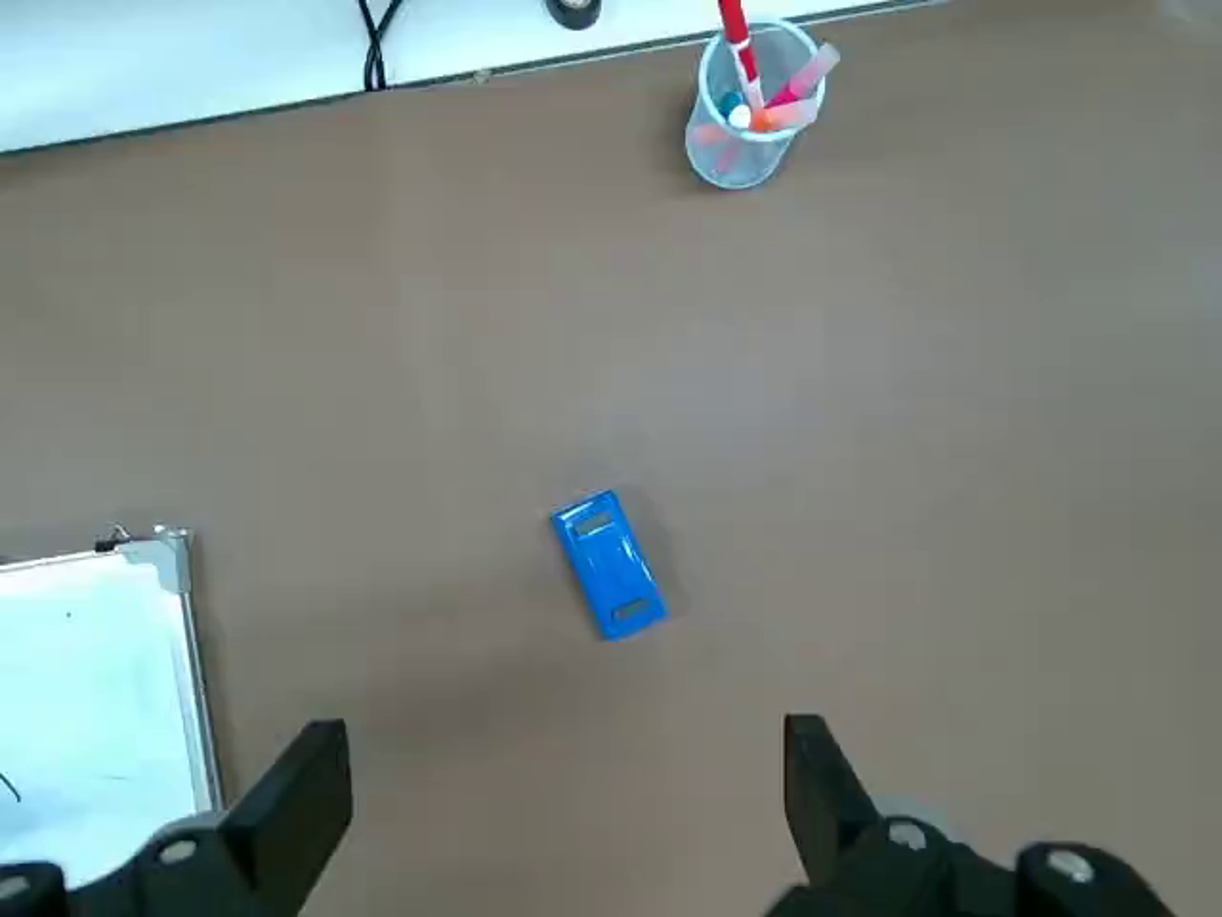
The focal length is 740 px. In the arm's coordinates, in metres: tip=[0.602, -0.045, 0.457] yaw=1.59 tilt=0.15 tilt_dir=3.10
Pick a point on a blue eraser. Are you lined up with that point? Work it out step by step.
Blue eraser: at (596, 535)
Spot straight below the gripper: (599, 553)
Gap right in the image ~ -0.003 m
Gap up in the image ~ 0.014 m
Image right, in the arm's axes = (cos(yaw), sin(yaw)) = (cos(1.59), sin(1.59)) = (-0.019, 1.000)
Image up, in the arm's axes = (-sin(yaw), cos(yaw)) = (-1.000, -0.019)
Move = gap right * image right + gap up * image up = -0.003 * (-0.019, 1.000) + 0.014 * (-1.000, -0.019) = (-0.014, -0.003) m
Target = tip + move = (0.602, -0.045) + (-0.014, -0.003) = (0.588, -0.048) m
Distance to move = sqrt((-0.014)**2 + (-0.003)**2) = 0.014 m
Lined up (within 0.02 m)? 0.014 < 0.02, so yes
